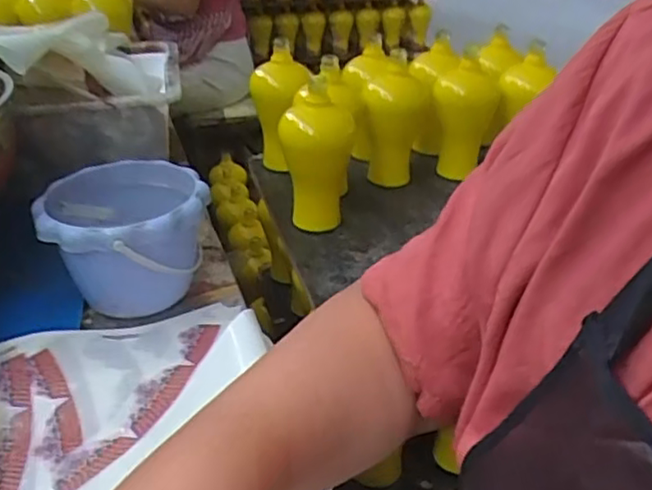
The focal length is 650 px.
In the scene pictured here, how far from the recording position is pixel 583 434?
23.5cm

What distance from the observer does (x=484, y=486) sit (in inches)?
11.17

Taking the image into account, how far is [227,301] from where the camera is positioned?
0.67 meters

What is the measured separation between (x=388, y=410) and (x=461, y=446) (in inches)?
1.64

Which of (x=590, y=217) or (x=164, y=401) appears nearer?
(x=590, y=217)

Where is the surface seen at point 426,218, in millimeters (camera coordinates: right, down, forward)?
(157, -42, 1018)

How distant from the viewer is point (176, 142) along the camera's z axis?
3.261 feet

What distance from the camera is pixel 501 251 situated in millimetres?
276

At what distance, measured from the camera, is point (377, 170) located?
1108 millimetres

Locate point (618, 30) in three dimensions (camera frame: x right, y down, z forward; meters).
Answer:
(0.117, -0.086, 0.261)

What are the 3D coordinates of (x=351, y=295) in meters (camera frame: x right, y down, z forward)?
(0.015, 0.030, 0.387)

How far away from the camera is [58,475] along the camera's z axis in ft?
1.56

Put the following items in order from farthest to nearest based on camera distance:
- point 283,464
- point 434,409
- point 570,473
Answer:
1. point 434,409
2. point 283,464
3. point 570,473

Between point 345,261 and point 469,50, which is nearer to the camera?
point 345,261

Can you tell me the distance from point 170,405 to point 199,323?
4.23 inches

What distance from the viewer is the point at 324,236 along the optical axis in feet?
3.08

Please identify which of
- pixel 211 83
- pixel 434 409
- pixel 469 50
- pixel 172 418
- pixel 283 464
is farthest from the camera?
pixel 211 83

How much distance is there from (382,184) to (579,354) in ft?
2.96

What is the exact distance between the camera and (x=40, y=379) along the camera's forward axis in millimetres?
545

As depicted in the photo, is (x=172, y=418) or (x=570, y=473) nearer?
(x=570, y=473)

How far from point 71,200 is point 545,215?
0.53 meters

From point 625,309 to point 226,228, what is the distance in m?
1.51

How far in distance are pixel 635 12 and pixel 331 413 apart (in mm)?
214
